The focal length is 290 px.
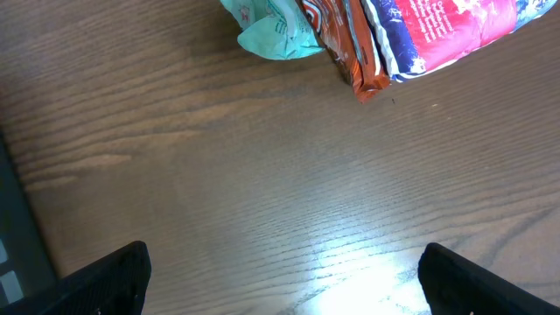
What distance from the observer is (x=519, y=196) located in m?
0.26

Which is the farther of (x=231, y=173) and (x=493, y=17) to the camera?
(x=231, y=173)

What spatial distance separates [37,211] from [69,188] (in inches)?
1.68

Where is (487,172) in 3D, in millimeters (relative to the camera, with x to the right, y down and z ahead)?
(192, 14, 263)

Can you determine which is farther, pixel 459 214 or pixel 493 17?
pixel 459 214

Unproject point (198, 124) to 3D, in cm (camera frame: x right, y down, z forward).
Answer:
(-8.1, -3.2, 27.3)

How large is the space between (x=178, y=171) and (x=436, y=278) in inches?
9.53

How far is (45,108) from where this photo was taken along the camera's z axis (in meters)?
0.28

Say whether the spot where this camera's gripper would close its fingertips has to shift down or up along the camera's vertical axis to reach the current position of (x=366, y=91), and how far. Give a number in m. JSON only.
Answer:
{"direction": "up", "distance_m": 0.089}

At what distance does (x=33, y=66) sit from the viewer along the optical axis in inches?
10.89

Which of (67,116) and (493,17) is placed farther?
(67,116)

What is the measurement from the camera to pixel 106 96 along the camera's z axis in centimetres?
27.5

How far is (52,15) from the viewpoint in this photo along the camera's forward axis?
0.27 m

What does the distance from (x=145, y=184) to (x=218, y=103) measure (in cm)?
10.7

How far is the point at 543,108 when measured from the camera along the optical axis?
10.11 inches

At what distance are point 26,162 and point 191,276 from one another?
20.2 cm

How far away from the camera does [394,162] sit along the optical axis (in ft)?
0.87

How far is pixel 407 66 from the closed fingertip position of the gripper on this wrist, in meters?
0.18

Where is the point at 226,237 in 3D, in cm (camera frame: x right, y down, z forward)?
(-5.5, 7.8, 27.9)

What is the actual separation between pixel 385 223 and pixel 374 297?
0.07 metres

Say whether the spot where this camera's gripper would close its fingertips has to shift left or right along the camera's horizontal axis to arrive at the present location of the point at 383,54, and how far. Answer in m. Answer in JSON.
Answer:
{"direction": "right", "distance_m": 0.078}

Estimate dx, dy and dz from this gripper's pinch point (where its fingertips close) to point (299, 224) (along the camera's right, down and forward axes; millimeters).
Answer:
(18, 30, 179)

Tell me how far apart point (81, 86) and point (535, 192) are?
445 mm

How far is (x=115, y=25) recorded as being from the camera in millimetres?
270

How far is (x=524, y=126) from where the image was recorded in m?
0.26
